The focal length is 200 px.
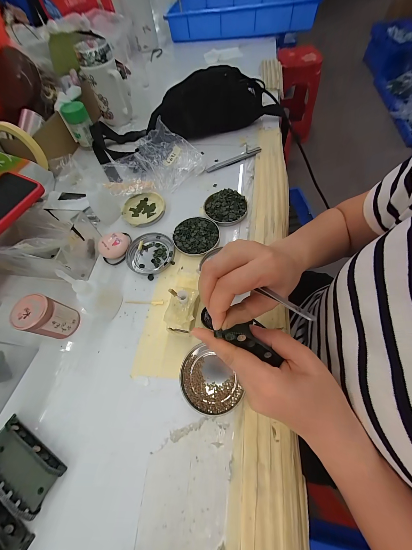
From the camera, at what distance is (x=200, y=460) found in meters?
0.216

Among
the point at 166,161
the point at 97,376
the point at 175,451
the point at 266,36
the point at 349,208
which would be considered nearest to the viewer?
the point at 175,451

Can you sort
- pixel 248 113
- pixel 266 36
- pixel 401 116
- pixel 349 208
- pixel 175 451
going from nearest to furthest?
pixel 175 451
pixel 349 208
pixel 248 113
pixel 266 36
pixel 401 116

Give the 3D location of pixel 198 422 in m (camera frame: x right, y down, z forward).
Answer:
(-0.009, 0.170, 0.232)

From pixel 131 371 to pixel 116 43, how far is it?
1003mm

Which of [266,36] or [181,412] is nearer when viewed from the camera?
[181,412]

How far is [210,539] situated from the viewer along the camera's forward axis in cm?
19.0

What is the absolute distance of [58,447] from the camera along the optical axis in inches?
9.23

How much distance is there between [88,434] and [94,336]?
0.114m

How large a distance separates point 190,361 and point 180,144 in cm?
40.7

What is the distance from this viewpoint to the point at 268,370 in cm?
16.8

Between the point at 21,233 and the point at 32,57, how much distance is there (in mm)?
444

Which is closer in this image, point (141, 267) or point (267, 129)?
point (141, 267)

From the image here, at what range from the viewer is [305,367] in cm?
18.0

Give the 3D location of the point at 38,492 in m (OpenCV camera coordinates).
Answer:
(-0.172, 0.222, 0.206)

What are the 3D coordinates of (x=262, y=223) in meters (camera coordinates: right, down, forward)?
(0.098, -0.089, 0.348)

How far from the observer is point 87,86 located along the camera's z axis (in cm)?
49.9

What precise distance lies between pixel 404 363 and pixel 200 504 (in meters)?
0.231

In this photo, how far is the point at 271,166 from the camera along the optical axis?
417 millimetres

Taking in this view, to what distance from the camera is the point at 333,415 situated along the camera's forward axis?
0.168 meters

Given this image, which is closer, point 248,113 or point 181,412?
point 181,412

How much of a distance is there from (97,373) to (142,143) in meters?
0.431

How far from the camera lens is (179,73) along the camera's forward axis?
801 mm
